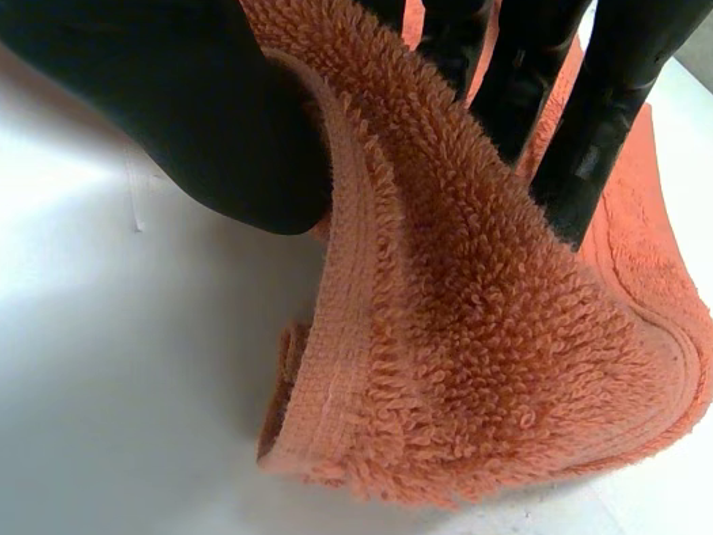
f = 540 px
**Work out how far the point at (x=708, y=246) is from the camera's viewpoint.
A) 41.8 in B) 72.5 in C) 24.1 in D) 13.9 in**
D

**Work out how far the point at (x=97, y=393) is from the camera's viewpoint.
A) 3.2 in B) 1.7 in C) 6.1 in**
C

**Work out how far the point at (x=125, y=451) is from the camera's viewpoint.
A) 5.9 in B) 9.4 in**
A

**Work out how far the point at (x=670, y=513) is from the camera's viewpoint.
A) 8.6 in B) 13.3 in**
A

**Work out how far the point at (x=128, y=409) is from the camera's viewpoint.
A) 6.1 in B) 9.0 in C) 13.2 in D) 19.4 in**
A

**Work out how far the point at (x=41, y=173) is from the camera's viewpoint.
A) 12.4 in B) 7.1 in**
B

